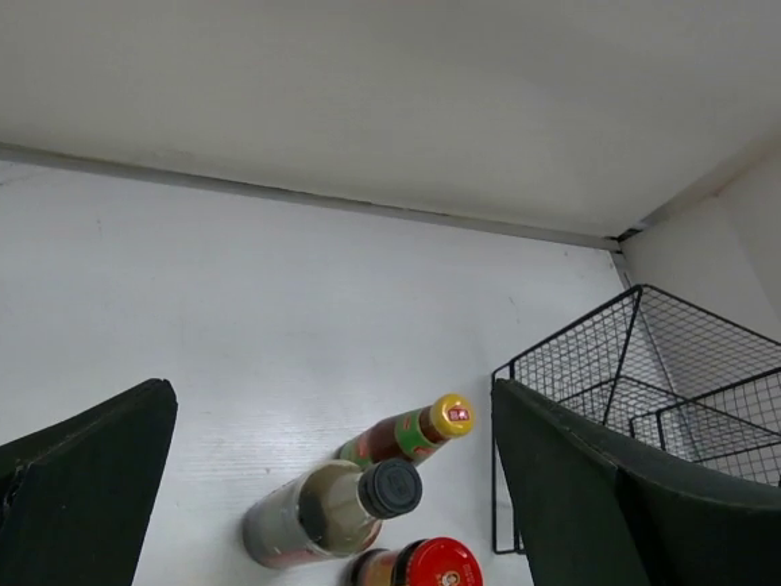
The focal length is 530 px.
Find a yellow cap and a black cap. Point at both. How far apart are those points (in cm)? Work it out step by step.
Yellow cap: pixel (452, 415), depth ≈ 39.6 cm
Black cap: pixel (390, 485), depth ≈ 28.9 cm
Offset in the image plane ≈ 5.8 cm
Depth offset = 39.6 − 28.9 = 10.7 cm
Straight-line distance = √(offset in the image plane² + depth offset²) = √(5.8² + 10.7²) = 12.2 cm
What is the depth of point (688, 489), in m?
0.069
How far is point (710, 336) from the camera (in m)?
0.850
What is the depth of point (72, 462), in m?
0.096
